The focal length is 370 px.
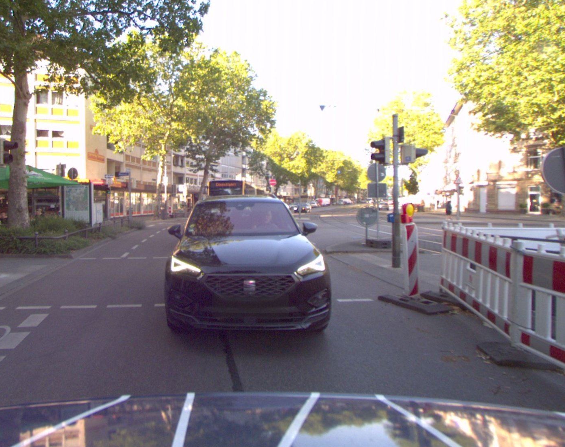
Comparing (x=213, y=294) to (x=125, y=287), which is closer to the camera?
(x=213, y=294)

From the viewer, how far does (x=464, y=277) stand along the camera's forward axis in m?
5.36

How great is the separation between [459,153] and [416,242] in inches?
2620

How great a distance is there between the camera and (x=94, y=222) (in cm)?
1720

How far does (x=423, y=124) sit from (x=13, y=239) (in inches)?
2163

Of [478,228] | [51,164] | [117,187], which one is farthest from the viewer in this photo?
[117,187]

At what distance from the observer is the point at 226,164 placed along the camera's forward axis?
72.3m

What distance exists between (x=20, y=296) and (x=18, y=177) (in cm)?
654

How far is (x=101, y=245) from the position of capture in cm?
1220

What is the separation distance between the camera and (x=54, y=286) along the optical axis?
262 inches

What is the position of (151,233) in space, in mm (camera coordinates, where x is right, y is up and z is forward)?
(-6905, -521, 18131)

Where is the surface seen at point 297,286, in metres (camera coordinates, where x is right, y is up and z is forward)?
(0.08, -0.59, 3.66)

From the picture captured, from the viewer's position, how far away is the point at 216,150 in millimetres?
45043

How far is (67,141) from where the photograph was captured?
2797 centimetres

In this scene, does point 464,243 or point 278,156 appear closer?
point 464,243

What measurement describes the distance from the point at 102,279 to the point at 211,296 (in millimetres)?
5172

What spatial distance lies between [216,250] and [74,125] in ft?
100.0

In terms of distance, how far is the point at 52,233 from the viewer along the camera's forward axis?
1049 centimetres

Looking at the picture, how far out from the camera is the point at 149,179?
44.6m

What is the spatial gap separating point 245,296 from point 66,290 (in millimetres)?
4906

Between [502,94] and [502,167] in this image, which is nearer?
[502,94]

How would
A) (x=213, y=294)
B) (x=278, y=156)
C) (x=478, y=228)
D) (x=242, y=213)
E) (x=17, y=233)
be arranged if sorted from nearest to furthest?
(x=213, y=294)
(x=242, y=213)
(x=17, y=233)
(x=478, y=228)
(x=278, y=156)

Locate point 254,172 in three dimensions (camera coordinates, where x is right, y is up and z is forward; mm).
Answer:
(-6377, 10385, 76183)
